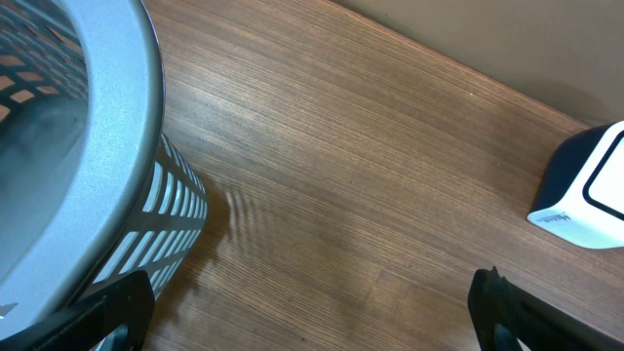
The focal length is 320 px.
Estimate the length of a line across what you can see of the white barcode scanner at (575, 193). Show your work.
Real size ~ 12.5 cm
Edge pixels: (575, 136), (575, 244)
Apparent size = 244 - 136 = 108 px
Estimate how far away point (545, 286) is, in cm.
36.5
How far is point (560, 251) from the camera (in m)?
0.373
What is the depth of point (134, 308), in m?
0.085
